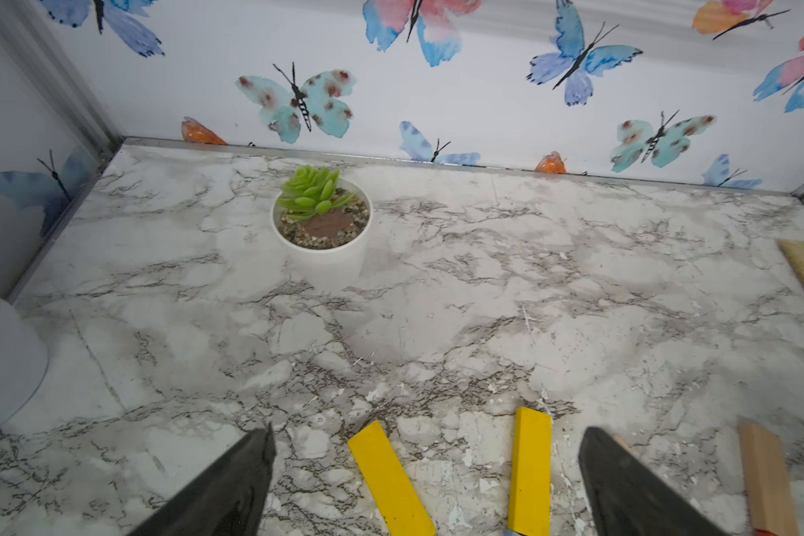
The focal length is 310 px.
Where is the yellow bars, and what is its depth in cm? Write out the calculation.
Position in the image: (389, 481)
Opposite edges: (372, 495), (407, 476)
Span in the image = sqrt((407 - 372)^2 + (495 - 476)^2) = 40 px
Real span: about 3.0 cm
Depth = focal length * real span / span in the image = 310 * 3.0 / 40 = 23.2 cm
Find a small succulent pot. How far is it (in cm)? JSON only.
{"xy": [325, 226], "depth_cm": 28.1}
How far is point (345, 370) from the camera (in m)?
0.30
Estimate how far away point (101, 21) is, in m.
0.34
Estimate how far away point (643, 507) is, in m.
0.07
